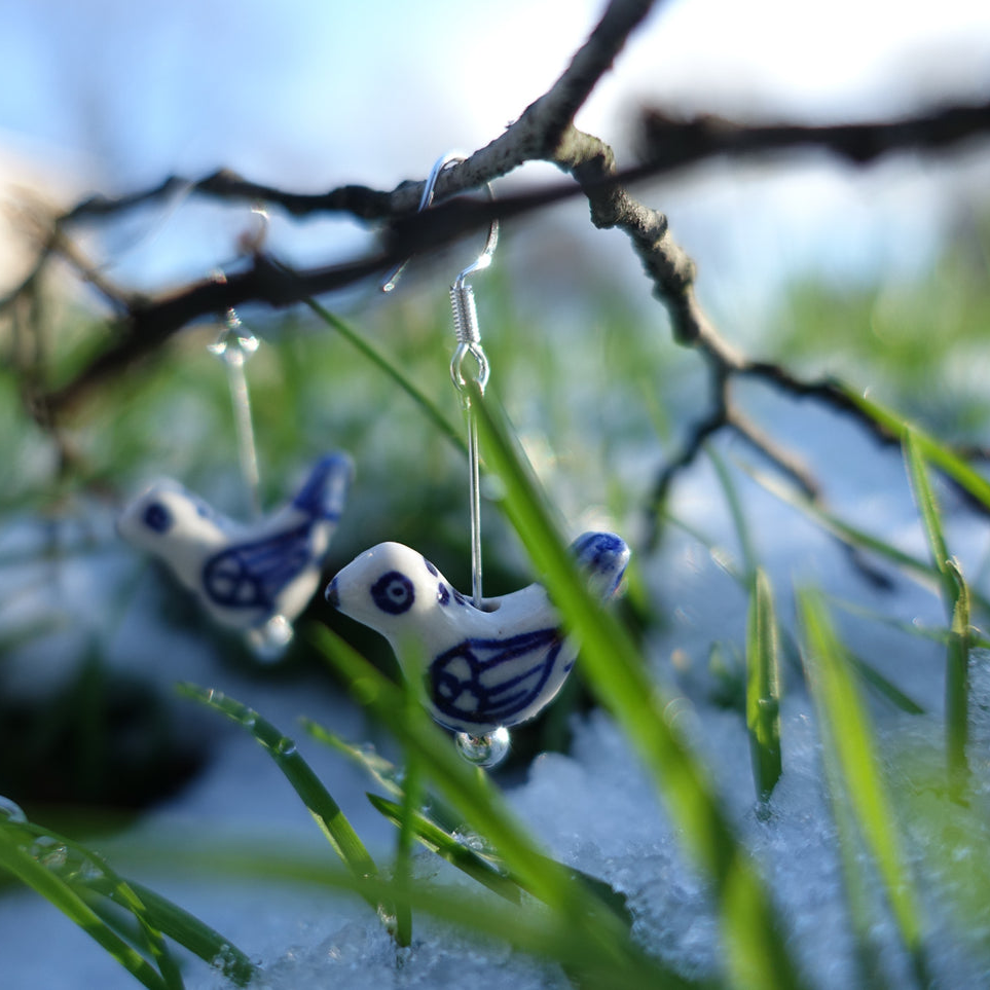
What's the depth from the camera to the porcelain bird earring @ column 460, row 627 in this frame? 8.3 centimetres
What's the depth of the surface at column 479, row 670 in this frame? 8.2 centimetres
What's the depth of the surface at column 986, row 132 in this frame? 6.8 centimetres
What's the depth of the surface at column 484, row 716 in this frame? 8.2 centimetres
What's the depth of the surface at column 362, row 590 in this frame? 8.1 centimetres
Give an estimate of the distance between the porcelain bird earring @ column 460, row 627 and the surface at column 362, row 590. 0.8 centimetres
